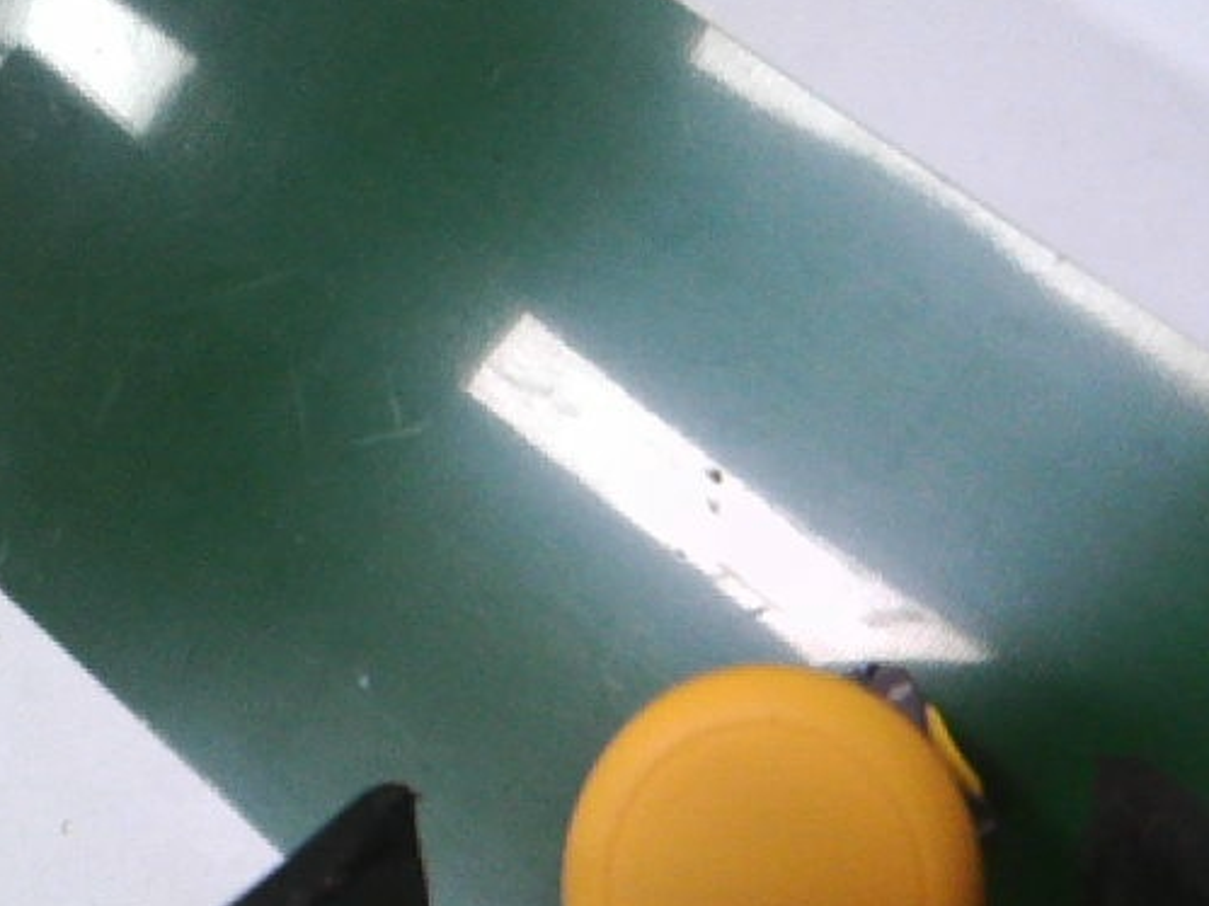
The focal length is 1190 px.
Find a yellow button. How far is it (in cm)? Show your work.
Pixel: (776, 858)
Endpoints: (563, 892), (982, 892)
Apparent span = 982 - 563 = 419 px
True span ≈ 3.8 cm
Depth = focal length · true span / apparent span = 1190 · 3.8 / 419 = 10.8 cm
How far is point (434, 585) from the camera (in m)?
0.192
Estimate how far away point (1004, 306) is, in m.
0.183
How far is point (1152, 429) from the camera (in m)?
0.177
